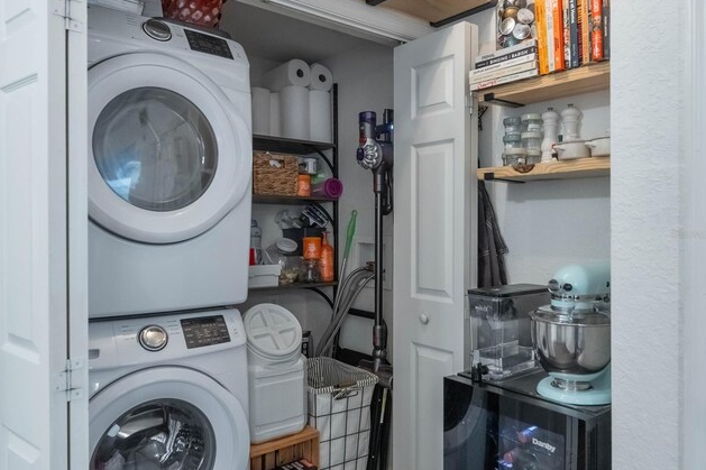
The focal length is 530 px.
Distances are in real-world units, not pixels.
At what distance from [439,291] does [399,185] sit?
0.51 m

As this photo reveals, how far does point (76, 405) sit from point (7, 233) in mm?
552

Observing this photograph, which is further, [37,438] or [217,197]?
[217,197]

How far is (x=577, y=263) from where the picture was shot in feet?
6.50

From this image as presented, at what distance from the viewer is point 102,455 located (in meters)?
1.78

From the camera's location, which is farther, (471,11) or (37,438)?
(471,11)

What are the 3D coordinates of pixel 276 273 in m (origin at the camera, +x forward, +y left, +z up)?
(2.66, 0.38, -0.19)

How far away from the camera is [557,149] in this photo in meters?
1.78

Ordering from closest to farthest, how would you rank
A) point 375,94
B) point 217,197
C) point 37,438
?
point 37,438 → point 217,197 → point 375,94

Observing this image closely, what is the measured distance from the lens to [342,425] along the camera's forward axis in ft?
7.98

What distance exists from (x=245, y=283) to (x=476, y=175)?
1.00 m

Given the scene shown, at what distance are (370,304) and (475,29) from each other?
5.11 feet

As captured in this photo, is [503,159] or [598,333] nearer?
[598,333]

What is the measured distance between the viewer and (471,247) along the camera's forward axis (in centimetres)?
216

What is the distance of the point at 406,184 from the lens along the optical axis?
7.67ft

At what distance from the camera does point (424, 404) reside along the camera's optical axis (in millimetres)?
2279

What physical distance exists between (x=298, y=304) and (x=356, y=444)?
1.11 m

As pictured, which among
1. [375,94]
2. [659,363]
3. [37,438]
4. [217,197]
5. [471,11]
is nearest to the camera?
[659,363]

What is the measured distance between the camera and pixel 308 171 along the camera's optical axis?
3.07 m

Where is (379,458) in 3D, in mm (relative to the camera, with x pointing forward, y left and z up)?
(2603, -131, -1086)

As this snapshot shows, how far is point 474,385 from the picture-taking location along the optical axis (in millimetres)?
1745

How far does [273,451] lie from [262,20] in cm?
206

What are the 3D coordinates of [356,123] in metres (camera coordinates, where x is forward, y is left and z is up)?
(3.12, -0.02, 0.65)
